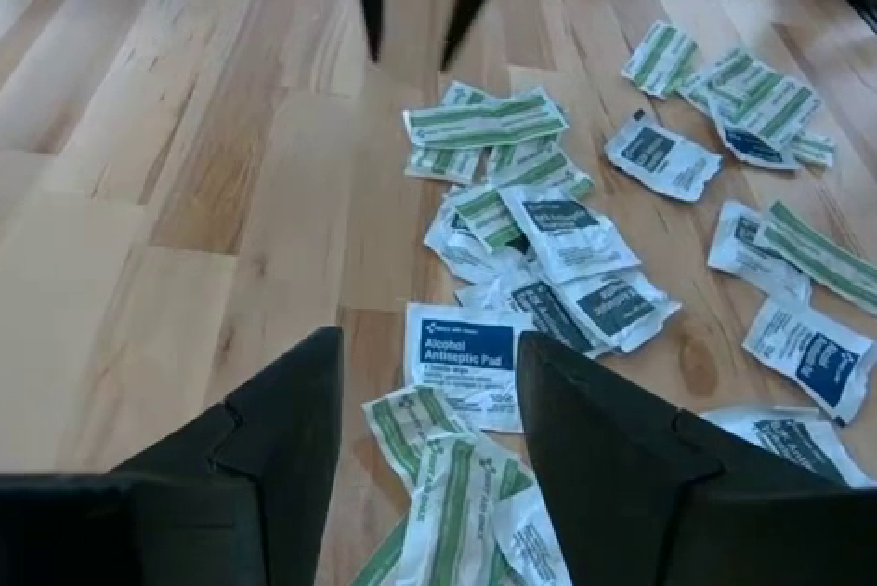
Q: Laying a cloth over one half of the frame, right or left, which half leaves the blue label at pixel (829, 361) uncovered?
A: left
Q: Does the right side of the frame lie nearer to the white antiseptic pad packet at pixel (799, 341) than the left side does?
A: yes
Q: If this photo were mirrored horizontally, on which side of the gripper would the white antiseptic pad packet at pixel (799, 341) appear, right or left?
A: left
